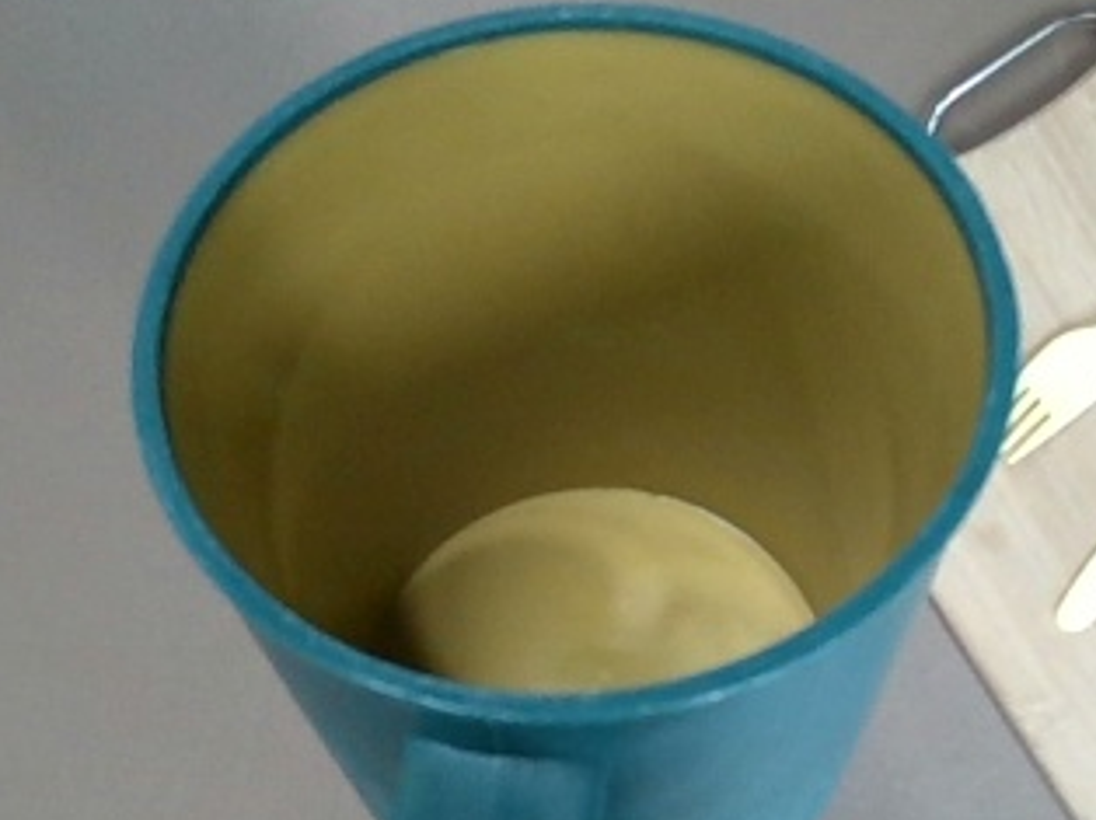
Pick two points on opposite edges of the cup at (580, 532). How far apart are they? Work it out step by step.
Real size ≈ 7.0 cm
Opposite edges: (266, 649), (1009, 373)
Apparent size = sqrt((1009 - 266)^2 + (649 - 373)^2) = 793 px
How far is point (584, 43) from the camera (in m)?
0.142
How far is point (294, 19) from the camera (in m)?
0.470
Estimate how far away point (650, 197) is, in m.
0.158
